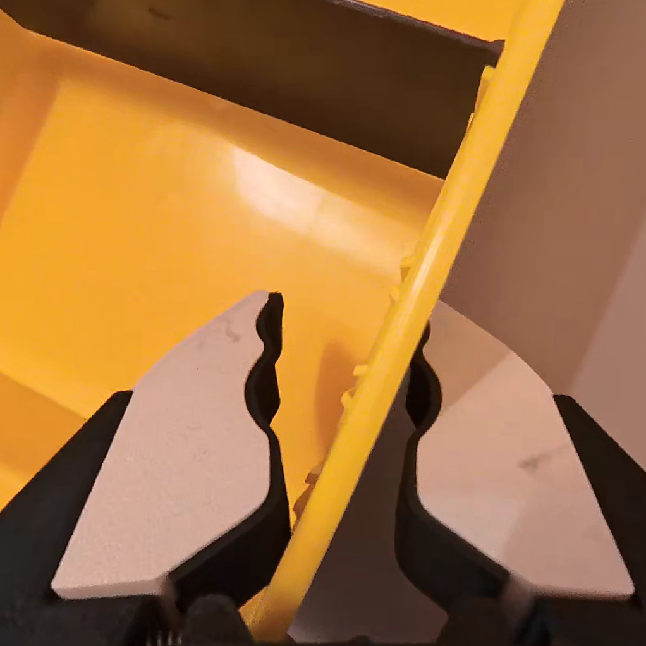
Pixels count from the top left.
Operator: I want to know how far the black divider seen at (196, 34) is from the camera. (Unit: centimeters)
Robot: 15.0
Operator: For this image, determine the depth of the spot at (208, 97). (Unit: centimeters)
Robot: 19.3
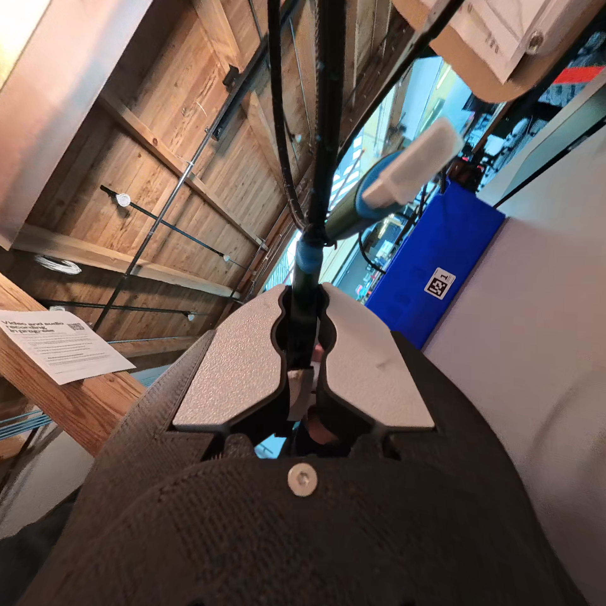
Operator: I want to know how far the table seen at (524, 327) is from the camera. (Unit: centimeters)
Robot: 19.4
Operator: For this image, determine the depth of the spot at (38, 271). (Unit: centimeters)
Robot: 233.5
